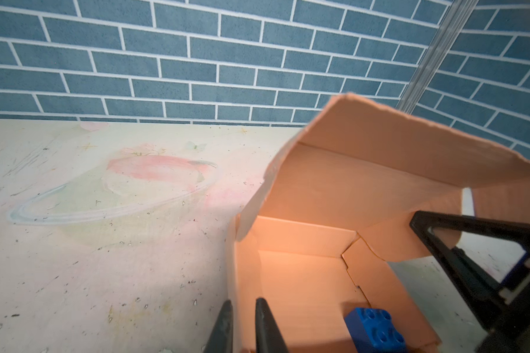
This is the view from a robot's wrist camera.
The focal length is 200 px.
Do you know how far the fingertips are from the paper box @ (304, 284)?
13.9 centimeters

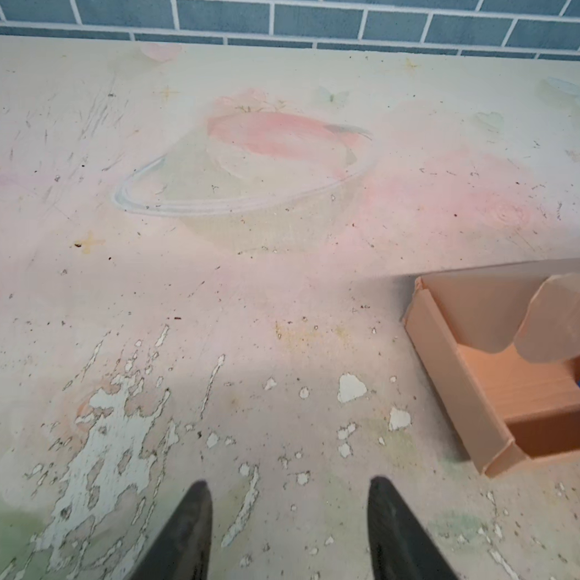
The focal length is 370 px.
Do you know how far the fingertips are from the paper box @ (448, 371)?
17.1 centimeters

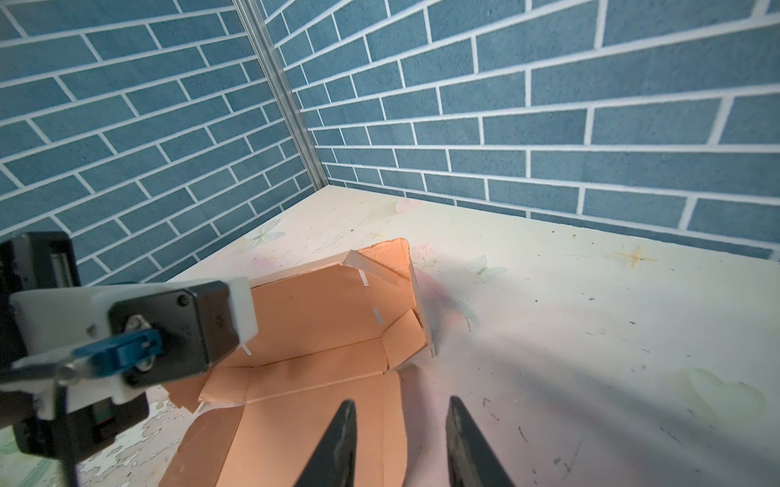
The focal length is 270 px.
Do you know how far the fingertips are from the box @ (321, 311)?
17.6 centimeters

